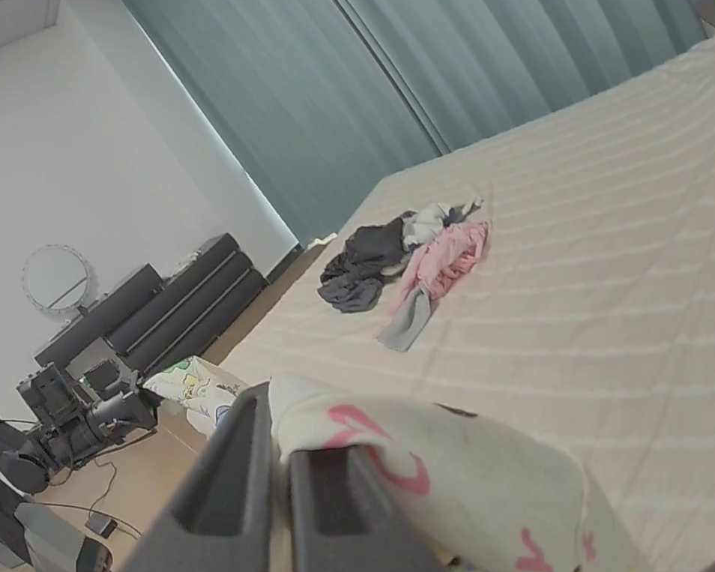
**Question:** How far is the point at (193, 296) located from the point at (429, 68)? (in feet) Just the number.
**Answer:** 7.1

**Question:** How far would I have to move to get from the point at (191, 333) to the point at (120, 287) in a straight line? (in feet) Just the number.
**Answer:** 2.0

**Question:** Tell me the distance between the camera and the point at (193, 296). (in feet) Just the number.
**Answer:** 8.8

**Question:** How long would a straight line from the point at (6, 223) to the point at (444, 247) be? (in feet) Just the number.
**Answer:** 9.3

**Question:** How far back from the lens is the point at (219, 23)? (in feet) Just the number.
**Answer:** 6.7

